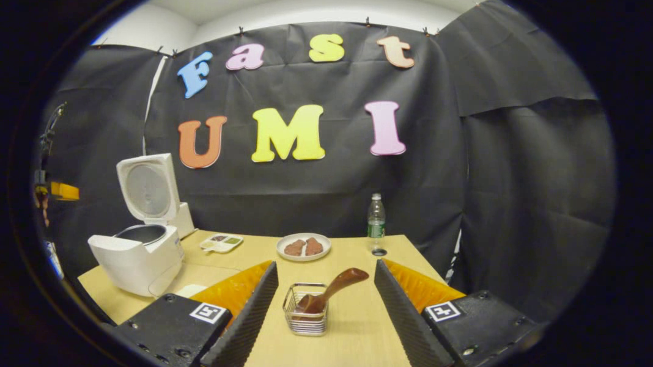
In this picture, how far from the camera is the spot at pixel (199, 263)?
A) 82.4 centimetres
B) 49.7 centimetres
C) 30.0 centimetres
B
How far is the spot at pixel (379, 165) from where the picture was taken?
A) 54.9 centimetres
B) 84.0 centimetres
B
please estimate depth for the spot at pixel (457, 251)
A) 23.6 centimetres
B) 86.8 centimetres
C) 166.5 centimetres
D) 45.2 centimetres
B
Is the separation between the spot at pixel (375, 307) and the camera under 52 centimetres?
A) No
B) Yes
B
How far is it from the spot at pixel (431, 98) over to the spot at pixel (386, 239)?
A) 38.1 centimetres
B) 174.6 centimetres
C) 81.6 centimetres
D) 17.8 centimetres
C
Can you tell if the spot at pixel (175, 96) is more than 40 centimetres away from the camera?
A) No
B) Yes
B
